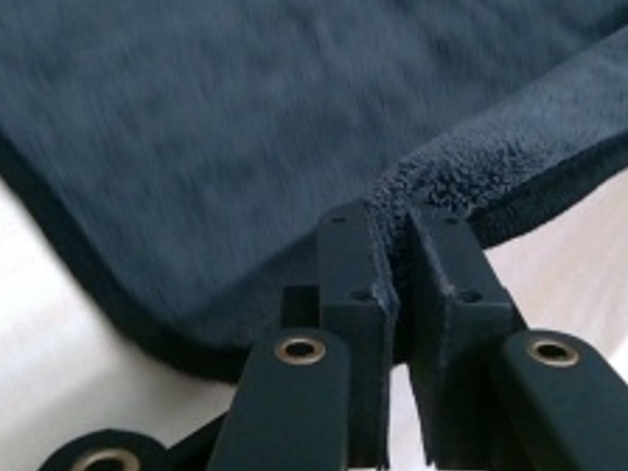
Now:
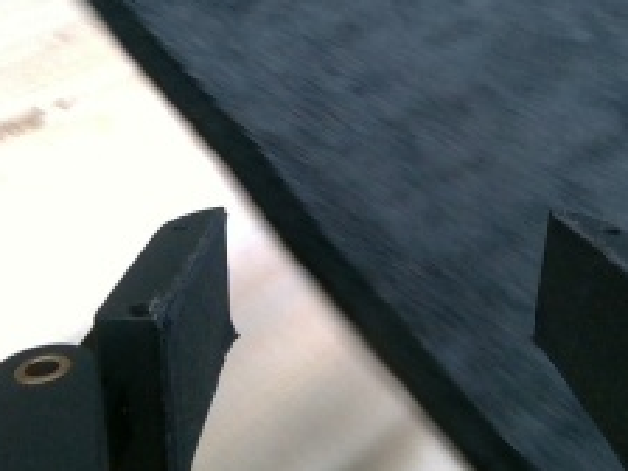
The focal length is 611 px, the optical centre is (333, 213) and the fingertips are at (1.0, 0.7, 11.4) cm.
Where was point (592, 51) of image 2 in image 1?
[361, 128]
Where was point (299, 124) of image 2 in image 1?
[100, 179]
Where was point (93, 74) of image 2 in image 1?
out of view
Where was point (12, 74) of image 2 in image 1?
out of view
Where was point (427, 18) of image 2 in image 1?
[226, 95]
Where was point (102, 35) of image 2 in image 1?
out of view
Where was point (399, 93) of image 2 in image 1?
[193, 153]
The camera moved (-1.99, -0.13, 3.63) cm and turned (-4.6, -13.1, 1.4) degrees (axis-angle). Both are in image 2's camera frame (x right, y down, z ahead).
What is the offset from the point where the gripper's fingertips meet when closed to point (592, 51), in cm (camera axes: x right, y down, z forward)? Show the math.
Same point in image 1: (361, 128)
Lens distortion: small
With the camera's turn undone = (361, 128) rotated by (4.6, 13.1, -1.4) degrees = (504, 70)
Parallax in x = 504 - 592 = -88 px
Pixels from centre = 504 - 333 = 171 px
Depth = (focal length * move right - pixels from centre * move ahead) / parallax = (611 * (-1.99) - 171 * 3.63) / (-88) = (-1215.89 - 620.73) / (-88) = -1836.62 / (-88) = 20.9 cm
Right of the camera = (x - centre x) * depth / focal length = (592 - 333) * 20.9 / 611 = 8.9 cm
Down from the camera = (y - centre y) * depth / focal length = (51 - 213) * 20.9 / 611 = -5.5 cm
Offset = (right, down, depth) - fingertips = (8.9, -5.5, 20.9) - (1.0, 0.7, 11.4) = (7.9, -6.2, 9.5) cm
If I closed now, would that point be between the fingertips? no
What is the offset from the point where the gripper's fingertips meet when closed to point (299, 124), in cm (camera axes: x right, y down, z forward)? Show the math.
Same point in image 1: (100, 179)
Lens distortion: small
With the camera's turn undone = (100, 179) rotated by (4.6, 13.1, -1.4) degrees = (247, 136)
Parallax in x = 247 - 299 = -52 px
Pixels from centre = 247 - 333 = -86 px
Depth = (focal length * move right - pixels from centre * move ahead) / parallax = (611 * (-1.99) - (-86) * 3.63) / (-52) = (-1215.89 - (-312.18)) / (-52) = -903.71 / (-52) = 17.4 cm
Right of the camera = (x - centre x) * depth / focal length = (299 - 333) * 17.4 / 611 = -1.0 cm
Down from the camera = (y - centre y) * depth / focal length = (124 - 213) * 17.4 / 611 = -2.5 cm
Offset = (right, down, depth) - fingertips = (-1.0, -2.5, 17.4) - (1.0, 0.7, 11.4) = (-2.0, -3.2, 6.0) cm
If I closed now, would that point be between the fingertips? no
